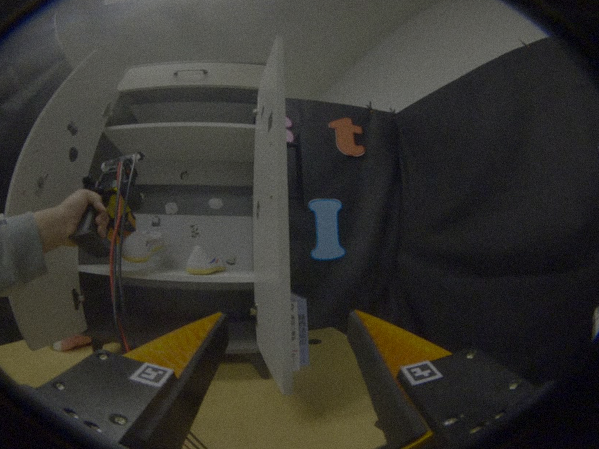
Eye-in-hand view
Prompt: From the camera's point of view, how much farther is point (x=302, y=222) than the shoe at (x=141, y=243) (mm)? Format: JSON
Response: {"estimate_mm": 630}

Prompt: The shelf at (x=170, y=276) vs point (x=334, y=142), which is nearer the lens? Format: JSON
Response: {"estimate": "shelf at (x=170, y=276)"}

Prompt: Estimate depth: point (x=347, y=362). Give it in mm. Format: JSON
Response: {"estimate_mm": 604}

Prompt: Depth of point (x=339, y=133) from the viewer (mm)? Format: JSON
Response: {"estimate_mm": 1167}

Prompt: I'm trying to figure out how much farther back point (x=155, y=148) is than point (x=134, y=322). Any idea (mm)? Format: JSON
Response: {"estimate_mm": 131}

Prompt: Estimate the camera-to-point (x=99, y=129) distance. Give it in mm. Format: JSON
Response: {"estimate_mm": 410}

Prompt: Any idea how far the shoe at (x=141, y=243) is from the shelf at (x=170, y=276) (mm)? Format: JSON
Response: {"estimate_mm": 102}

